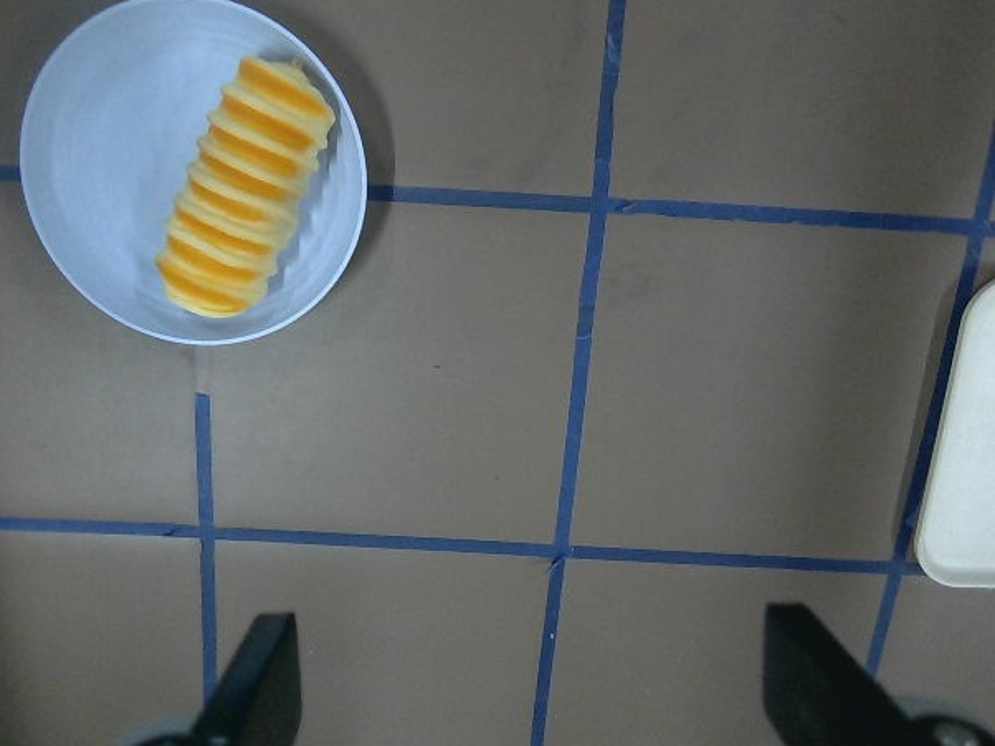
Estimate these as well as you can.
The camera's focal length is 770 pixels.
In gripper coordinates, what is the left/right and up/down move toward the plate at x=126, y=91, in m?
0.216 left; 0.176 up
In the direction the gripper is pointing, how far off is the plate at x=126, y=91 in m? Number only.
0.314
